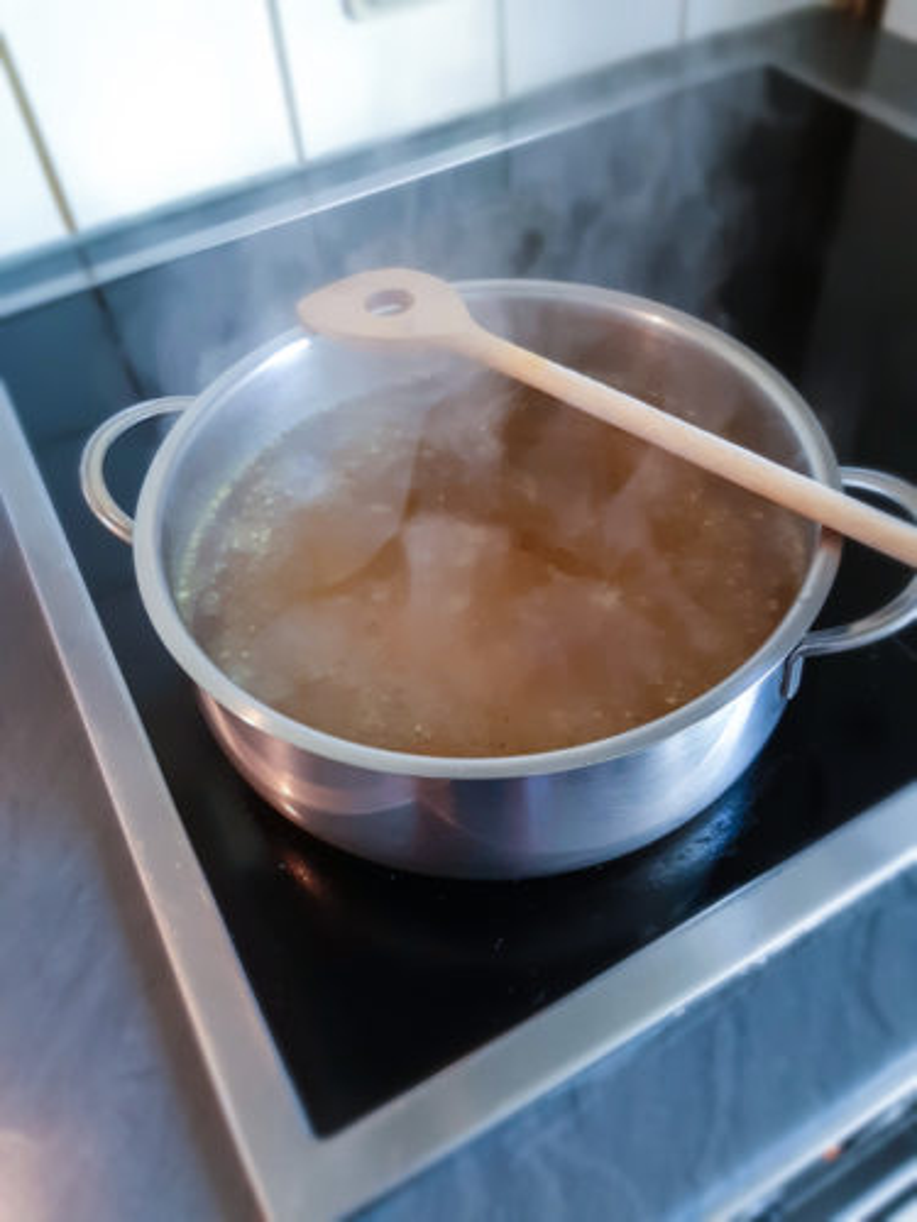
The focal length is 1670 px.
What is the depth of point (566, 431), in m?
0.732
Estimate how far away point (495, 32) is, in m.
0.864
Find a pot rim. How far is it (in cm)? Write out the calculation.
Location: (487, 763)
Edges: (150, 612), (839, 485)
Apparent size = √((839 − 150)² + (612 − 485)²) = 701 px
True size ≈ 23.6 cm
Depth = focal length × true size ÷ apparent size = 1670 × 23.6 ÷ 701 = 56.2 cm
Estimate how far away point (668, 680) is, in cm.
61.6
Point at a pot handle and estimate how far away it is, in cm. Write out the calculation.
Location: (101, 453)
Edges: (96, 516), (147, 399)
Apparent size = √((147 − 96)² + (516 − 399)²) = 128 px
True size ≈ 4.8 cm
Depth = focal length × true size ÷ apparent size = 1670 × 4.8 ÷ 128 = 62.6 cm
